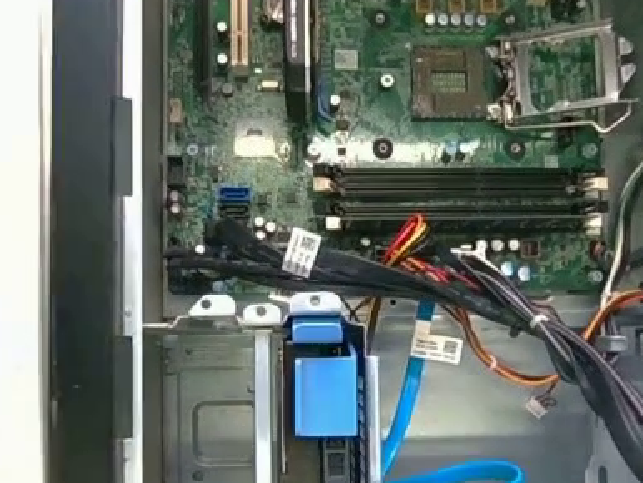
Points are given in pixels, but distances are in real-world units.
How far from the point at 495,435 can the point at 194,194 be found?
217 millimetres

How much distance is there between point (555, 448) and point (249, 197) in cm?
22.5

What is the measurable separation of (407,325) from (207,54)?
0.185 meters

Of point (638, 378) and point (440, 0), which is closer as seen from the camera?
point (638, 378)

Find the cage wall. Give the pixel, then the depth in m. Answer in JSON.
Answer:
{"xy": [212, 428], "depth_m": 0.361}

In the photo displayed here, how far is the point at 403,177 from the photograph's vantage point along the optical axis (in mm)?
365

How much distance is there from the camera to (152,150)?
1.107ft

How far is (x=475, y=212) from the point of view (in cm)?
36.0

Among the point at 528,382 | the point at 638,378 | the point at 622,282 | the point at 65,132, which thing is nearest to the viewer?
the point at 65,132

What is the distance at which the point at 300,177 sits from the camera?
1.213 ft

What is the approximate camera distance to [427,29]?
0.385 m

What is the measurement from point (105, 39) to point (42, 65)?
0.686 ft

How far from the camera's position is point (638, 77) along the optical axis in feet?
1.162

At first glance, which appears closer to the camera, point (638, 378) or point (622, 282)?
point (638, 378)

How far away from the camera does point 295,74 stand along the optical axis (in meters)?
0.309

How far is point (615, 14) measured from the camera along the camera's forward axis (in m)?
0.382

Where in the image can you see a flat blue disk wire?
(418, 482)

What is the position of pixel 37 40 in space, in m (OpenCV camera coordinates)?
(-0.165, -0.116, 0.396)

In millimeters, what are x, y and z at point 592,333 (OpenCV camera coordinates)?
(143, 49, 344)
